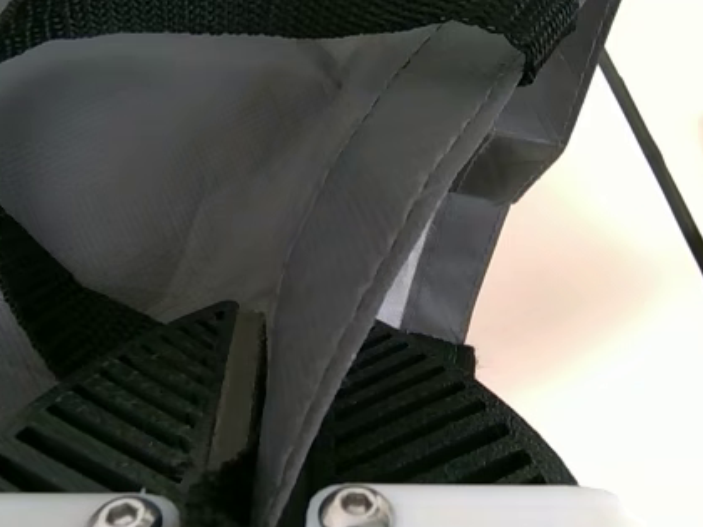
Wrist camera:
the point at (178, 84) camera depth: 21.8 cm
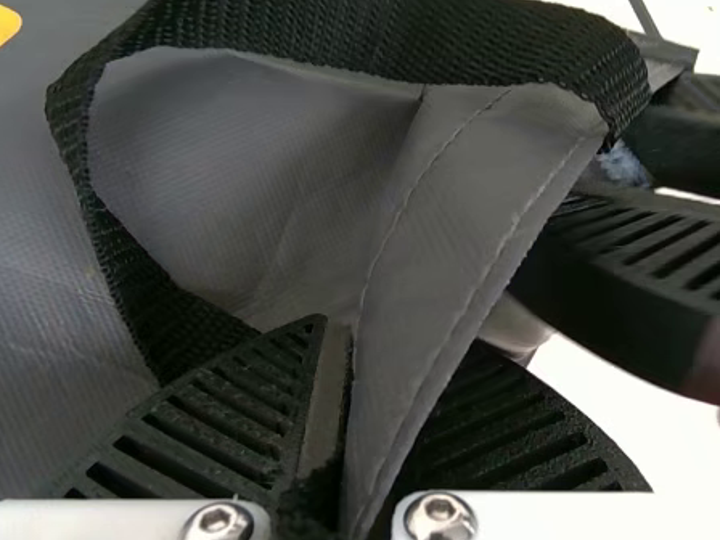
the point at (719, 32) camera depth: 56.6 cm
